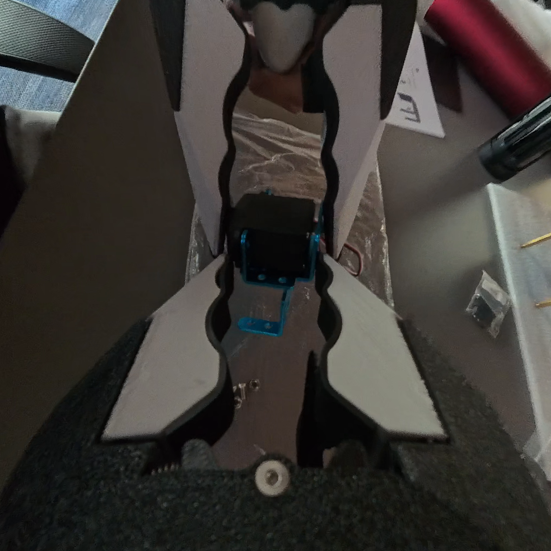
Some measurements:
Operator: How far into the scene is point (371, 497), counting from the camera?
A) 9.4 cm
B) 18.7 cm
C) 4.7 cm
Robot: C
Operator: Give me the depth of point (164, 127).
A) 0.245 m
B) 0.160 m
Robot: A
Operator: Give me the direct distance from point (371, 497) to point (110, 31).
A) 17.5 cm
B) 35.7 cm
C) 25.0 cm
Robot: B
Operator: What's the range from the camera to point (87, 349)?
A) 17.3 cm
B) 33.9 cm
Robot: A
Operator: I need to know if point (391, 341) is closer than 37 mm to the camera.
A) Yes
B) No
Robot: B
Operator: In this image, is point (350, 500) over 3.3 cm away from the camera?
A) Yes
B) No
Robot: A
